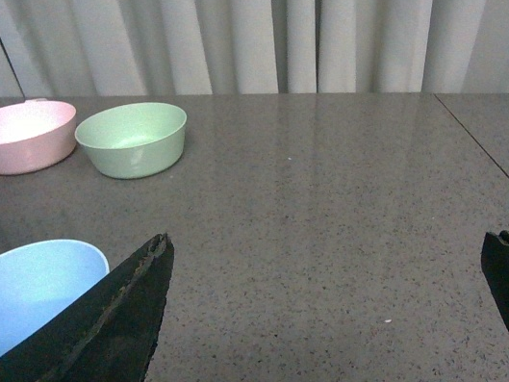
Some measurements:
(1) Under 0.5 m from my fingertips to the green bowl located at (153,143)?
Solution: Yes.
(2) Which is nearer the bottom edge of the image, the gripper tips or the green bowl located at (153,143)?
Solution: The gripper tips.
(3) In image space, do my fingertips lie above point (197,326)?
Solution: Yes.
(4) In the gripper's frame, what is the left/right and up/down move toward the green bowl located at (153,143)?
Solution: Left: 0.144 m, down: 0.116 m.
